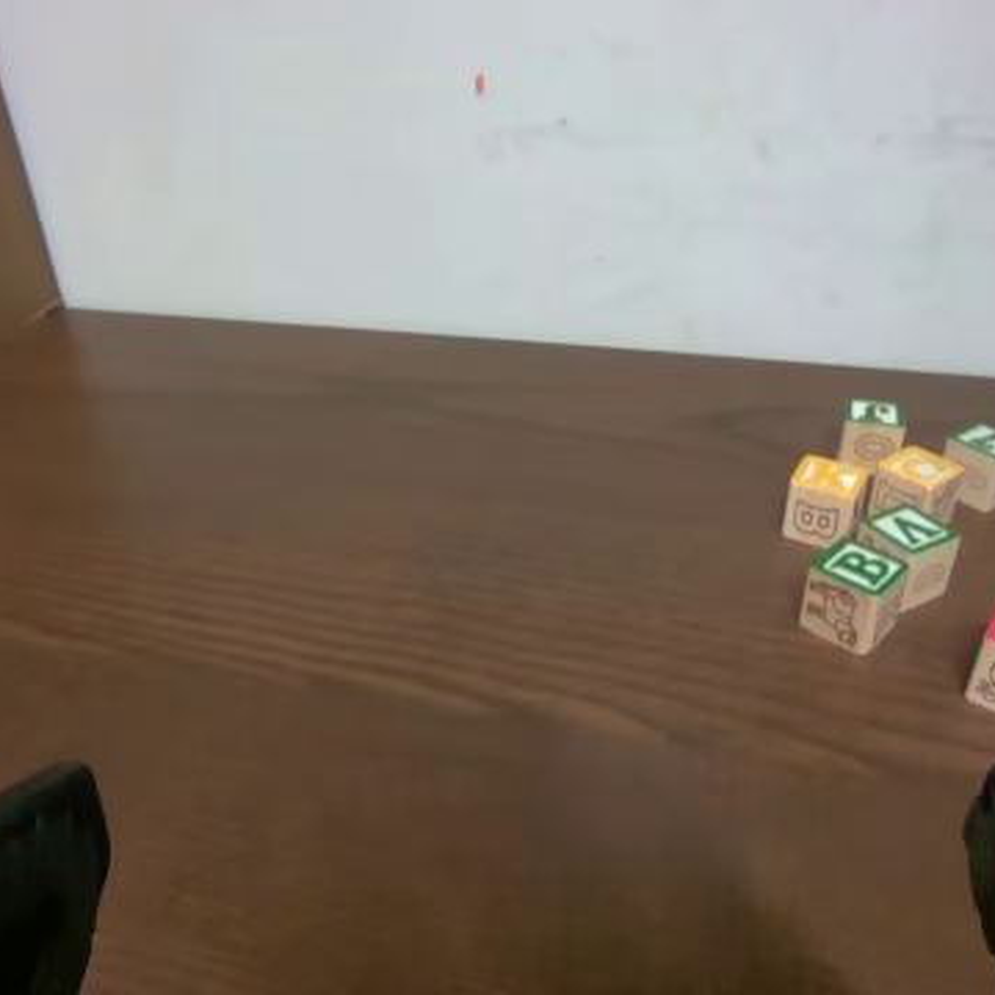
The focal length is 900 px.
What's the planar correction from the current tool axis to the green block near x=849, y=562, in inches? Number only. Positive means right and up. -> [5.0, -4.3]
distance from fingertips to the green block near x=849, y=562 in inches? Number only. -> 11.5
